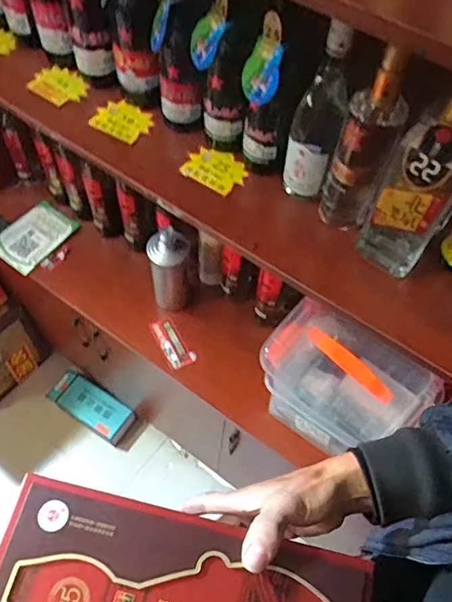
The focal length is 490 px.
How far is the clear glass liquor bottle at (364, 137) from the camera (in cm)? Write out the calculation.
Edge pixels: (398, 46), (341, 228)
True size ≈ 24.5 cm
Apparent size = √((398 - 341)² + (228 - 46)²) = 191 px
Depth = focal length × true size / apparent size = 490 × 24.5 / 191 = 62.9 cm
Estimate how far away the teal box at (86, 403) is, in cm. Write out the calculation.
Edge pixels: (58, 381), (128, 431)
True size ≈ 26.7 cm
Apparent size = √((128 - 58)² + (431 - 381)²) = 86 px
Depth = focal length × true size / apparent size = 490 × 26.7 / 86 = 152.1 cm
